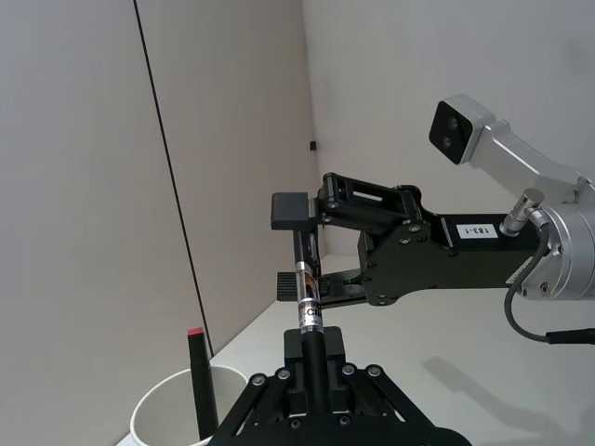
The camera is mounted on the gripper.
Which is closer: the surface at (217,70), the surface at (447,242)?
Between the surface at (217,70) and the surface at (447,242), the one more in the foreground is the surface at (447,242).
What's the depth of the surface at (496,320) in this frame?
Relative to the camera, the surface at (496,320) sits at a depth of 52.3 cm.
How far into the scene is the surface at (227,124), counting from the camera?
The distance between the lens and the surface at (227,124) is 54.1 cm.
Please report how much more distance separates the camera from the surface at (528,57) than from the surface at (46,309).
The camera's distance to the surface at (528,57) is greater than its distance to the surface at (46,309) by 22.8 cm.
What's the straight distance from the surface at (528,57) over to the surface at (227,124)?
In the real scene, the surface at (528,57) and the surface at (227,124) are separated by 46.9 cm, point to point.
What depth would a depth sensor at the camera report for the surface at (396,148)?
The surface at (396,148) lies at roughly 69.1 cm from the camera.
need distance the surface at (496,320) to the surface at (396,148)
The surface at (396,148) lies at a distance from the surface at (496,320) of about 34.1 cm.
